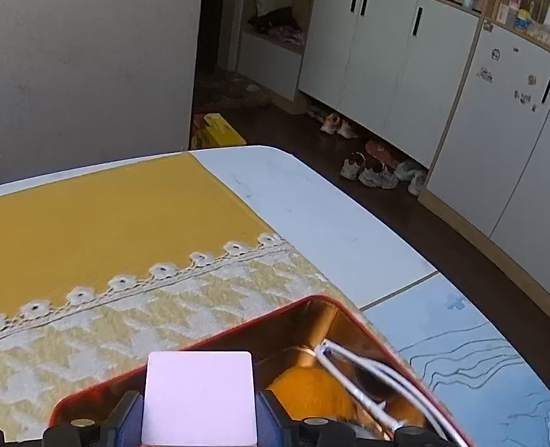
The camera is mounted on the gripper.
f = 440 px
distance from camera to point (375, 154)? It's 93.3 in away.
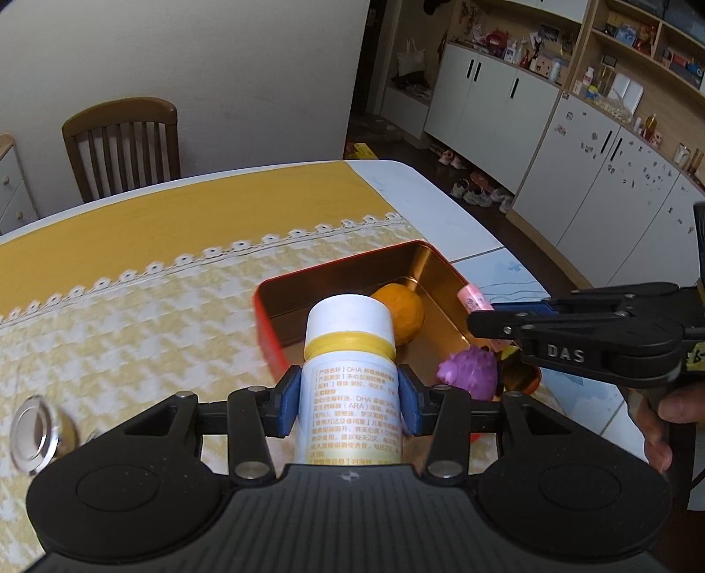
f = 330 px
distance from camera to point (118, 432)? It's 2.4 in away.
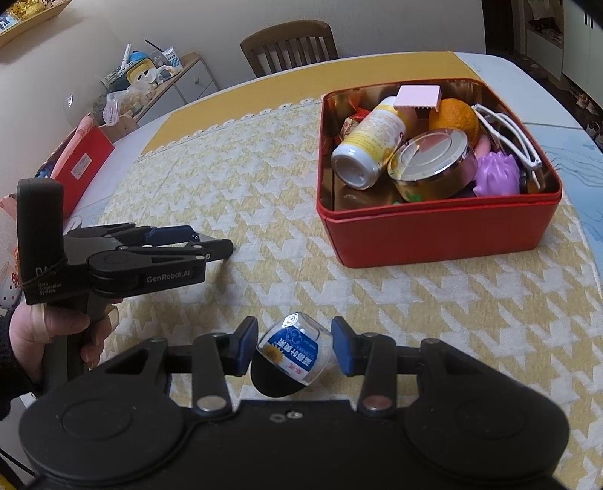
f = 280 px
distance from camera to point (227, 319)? It's 9.1 in away.
